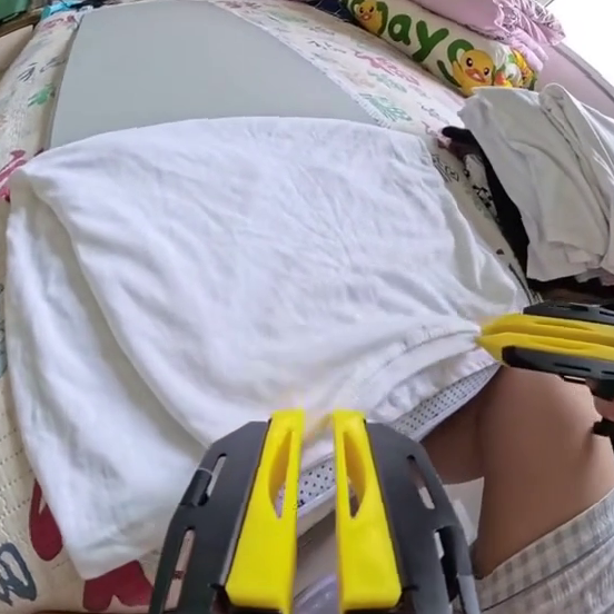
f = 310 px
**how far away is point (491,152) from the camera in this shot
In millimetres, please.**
620 mm

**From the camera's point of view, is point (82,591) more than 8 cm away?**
yes

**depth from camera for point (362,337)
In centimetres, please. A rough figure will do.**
30 cm

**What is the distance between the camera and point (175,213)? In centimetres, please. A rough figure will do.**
30 cm

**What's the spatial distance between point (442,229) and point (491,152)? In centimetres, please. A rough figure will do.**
37 cm

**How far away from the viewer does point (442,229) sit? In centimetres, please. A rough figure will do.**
45 cm

